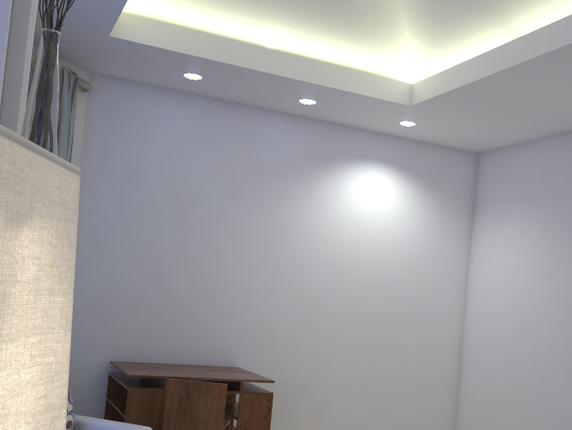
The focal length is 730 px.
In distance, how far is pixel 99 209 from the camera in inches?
197

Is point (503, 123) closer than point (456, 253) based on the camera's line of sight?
Yes

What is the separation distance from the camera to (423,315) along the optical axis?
5.89 metres

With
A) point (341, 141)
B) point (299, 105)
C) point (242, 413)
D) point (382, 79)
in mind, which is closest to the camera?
point (242, 413)

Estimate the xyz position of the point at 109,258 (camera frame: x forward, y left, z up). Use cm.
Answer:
(501, 118, -30)

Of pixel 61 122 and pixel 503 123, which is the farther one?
pixel 503 123

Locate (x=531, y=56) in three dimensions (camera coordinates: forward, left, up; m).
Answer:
(3.87, -1.30, 0.84)

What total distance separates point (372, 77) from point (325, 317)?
184 cm

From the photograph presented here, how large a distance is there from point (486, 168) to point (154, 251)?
2.82 m

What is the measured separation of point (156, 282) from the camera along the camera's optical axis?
201 inches

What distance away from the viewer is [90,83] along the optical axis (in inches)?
199

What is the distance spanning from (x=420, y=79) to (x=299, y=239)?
146 centimetres

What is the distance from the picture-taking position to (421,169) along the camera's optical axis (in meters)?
5.98

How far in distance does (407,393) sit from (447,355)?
48cm

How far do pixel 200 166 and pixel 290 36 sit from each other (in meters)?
1.15

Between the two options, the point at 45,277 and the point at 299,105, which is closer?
the point at 45,277

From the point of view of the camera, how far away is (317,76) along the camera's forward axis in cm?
476

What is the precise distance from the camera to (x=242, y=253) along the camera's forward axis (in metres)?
5.36

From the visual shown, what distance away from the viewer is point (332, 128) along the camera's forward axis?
5704 mm

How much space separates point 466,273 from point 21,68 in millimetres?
5262

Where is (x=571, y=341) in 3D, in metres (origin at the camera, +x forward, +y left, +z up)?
(4.87, -1.96, -0.86)

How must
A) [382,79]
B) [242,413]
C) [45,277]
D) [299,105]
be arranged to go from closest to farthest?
[45,277] → [242,413] → [382,79] → [299,105]

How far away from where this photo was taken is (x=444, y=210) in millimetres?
6035
